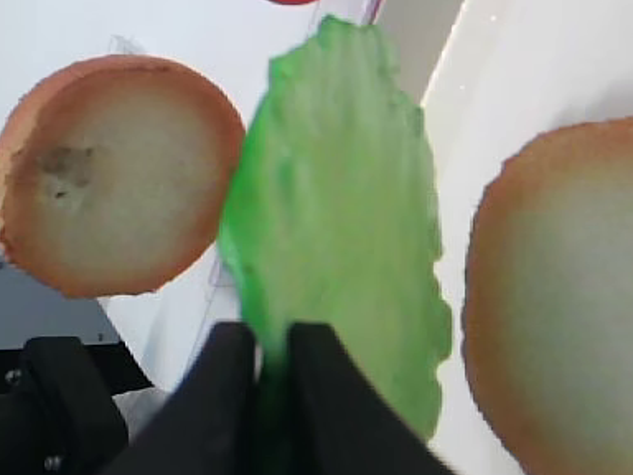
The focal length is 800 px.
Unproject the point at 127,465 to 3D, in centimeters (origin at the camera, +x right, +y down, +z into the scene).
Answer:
(-1.9, 2.2, 7.9)

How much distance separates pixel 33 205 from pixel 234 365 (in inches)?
7.31

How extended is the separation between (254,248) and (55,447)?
0.345 metres

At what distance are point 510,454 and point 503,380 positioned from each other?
0.018 metres

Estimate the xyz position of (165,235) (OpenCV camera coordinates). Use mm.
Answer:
(-57, -1, 301)

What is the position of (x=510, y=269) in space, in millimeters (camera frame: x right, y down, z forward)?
(48, 8, 206)

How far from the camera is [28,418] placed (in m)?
0.424

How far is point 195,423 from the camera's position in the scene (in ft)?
0.290

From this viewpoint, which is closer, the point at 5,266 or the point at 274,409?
the point at 274,409

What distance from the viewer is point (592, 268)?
0.622 feet

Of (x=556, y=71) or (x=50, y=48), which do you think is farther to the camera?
(x=50, y=48)

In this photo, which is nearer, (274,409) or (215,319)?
(274,409)

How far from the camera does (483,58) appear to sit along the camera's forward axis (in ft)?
0.786

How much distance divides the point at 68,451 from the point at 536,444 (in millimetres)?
282

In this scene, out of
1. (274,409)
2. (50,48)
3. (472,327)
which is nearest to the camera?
(274,409)

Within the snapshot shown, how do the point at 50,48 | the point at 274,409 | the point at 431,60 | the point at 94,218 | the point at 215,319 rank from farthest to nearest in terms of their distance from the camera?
1. the point at 50,48
2. the point at 215,319
3. the point at 94,218
4. the point at 431,60
5. the point at 274,409

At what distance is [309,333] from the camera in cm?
11.4

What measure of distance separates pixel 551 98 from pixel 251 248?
0.447 feet

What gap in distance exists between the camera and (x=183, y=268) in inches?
12.40

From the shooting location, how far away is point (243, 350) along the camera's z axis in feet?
0.353

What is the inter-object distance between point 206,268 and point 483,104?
15.5 cm

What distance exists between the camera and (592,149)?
0.192 meters

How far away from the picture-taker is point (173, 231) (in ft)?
0.991
